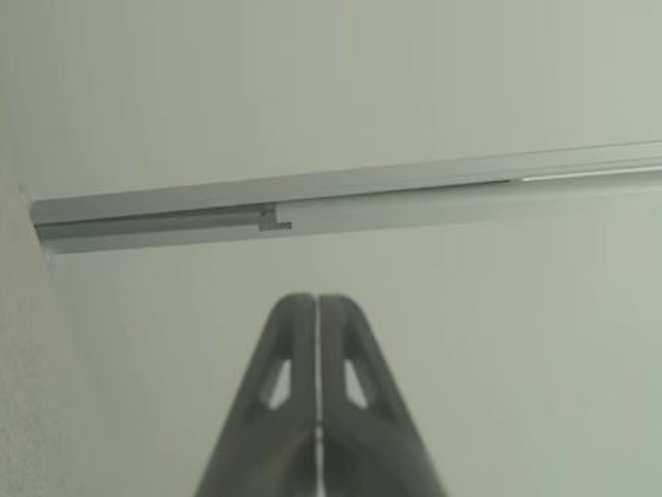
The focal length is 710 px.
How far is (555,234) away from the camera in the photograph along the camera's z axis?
76.8cm

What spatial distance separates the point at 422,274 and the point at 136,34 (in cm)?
38.2

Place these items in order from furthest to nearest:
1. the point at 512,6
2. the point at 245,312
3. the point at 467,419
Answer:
the point at 467,419 → the point at 245,312 → the point at 512,6

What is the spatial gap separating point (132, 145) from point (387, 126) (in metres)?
0.24

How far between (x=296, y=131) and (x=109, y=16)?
19.3 centimetres

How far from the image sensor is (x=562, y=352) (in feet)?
2.82

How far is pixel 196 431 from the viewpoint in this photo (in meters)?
0.88

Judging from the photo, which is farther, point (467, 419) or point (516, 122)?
point (467, 419)

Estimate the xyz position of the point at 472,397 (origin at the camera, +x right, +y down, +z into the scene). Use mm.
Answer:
(179, 187, 885)

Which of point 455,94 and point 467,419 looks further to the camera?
point 467,419

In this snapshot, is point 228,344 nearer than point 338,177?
No

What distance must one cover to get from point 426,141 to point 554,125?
12.6cm

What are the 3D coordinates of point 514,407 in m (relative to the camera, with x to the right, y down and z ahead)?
(0.236, 0.203, 0.901)

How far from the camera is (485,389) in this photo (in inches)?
34.58

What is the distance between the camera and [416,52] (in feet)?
2.14

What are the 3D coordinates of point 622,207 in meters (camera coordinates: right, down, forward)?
(0.313, -0.044, 0.759)

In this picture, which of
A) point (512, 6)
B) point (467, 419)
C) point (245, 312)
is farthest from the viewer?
point (467, 419)

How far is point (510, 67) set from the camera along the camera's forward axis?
0.67 metres

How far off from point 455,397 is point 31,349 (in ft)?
1.99

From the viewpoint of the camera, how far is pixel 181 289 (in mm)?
769

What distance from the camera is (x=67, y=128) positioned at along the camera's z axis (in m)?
0.66

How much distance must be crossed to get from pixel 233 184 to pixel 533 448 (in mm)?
546

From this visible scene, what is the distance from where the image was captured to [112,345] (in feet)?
2.63
